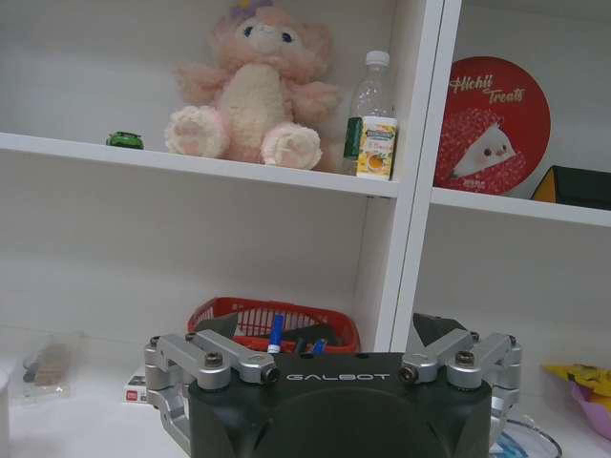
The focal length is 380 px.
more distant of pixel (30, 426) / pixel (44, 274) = Pixel (44, 274)
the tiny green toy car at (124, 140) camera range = 0.478 meters
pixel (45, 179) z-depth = 0.681 meters
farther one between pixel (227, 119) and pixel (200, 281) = Pixel (200, 281)
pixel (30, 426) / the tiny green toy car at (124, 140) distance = 0.369 meters
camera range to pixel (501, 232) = 0.677 meters
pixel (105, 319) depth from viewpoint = 0.706 meters
